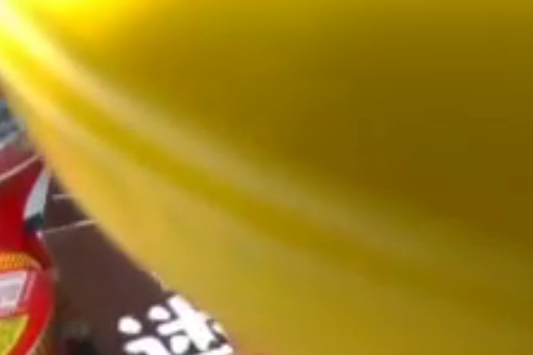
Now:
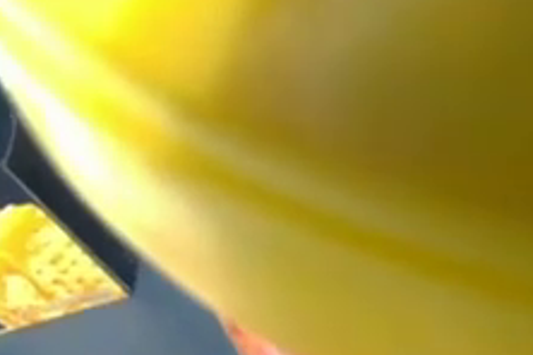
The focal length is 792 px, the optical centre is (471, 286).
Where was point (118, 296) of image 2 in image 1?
out of view
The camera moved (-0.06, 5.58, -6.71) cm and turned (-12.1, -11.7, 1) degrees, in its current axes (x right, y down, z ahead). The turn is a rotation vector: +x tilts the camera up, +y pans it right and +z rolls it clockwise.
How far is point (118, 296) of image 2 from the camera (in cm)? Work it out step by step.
Match in image 1: out of view, so can't triangulate
Depth ≈ 39.3 cm
